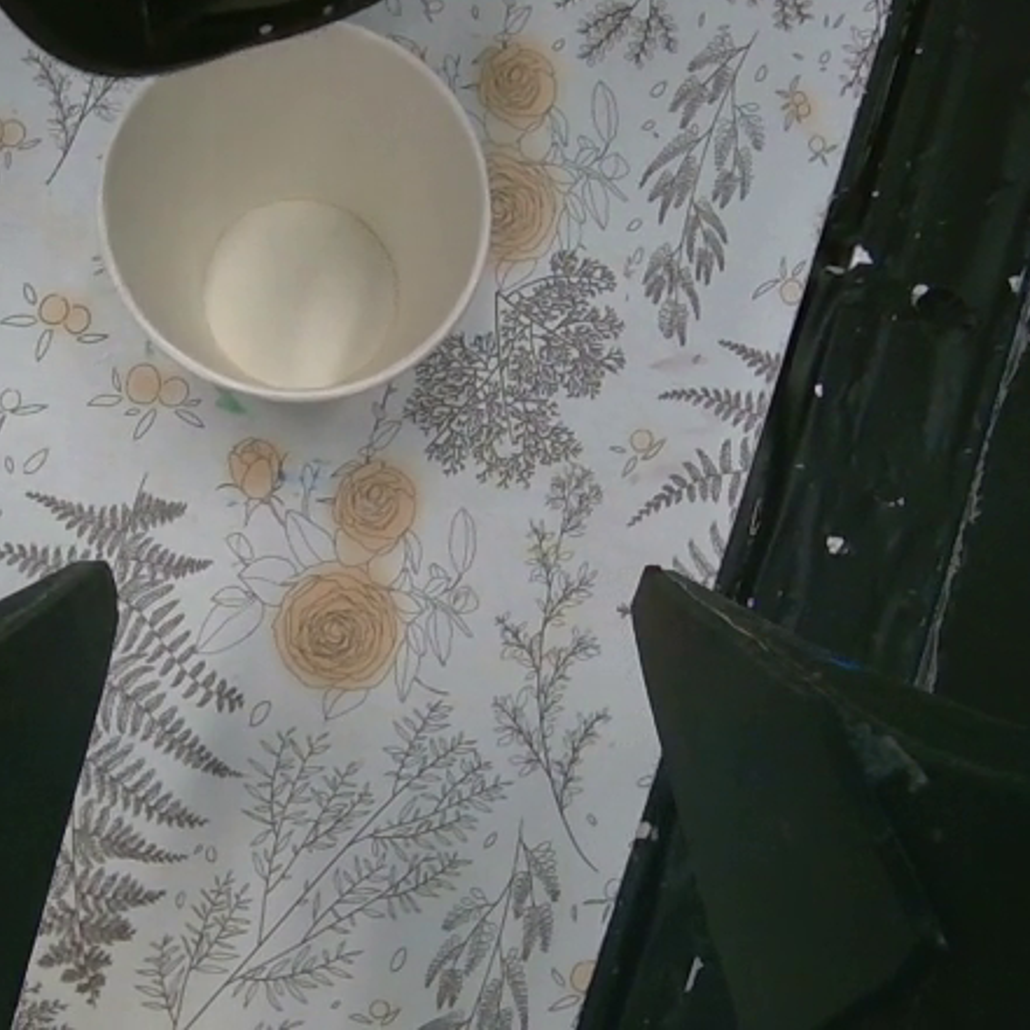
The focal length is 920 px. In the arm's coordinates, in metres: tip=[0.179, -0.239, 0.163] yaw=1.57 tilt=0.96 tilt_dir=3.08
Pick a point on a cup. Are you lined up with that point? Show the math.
Cup: pixel (295, 190)
Going straight down, the gripper lands at: (341, 571)
Offset right in the image ≈ -0.016 m
Offset up in the image ≈ 0.119 m
Image right, in the arm's axes = (cos(yaw), sin(yaw)) = (cos(1.57), sin(1.57)) = (0.001, 1.000)
Image up, in the arm's axes = (-sin(yaw), cos(yaw)) = (-1.000, 0.001)
Move = offset right × image right + offset up × image up = -0.016 × (0.001, 1.000) + 0.119 × (-1.000, 0.001) = (-0.119, -0.016) m
New position = tip + move = (0.179, -0.239) + (-0.119, -0.016) = (0.060, -0.255) m
Length of the move = √((-0.119)² + (-0.016)²) = 0.120 m
Lined up (within 0.02 m)? 0.120 ≥ 0.02, so no
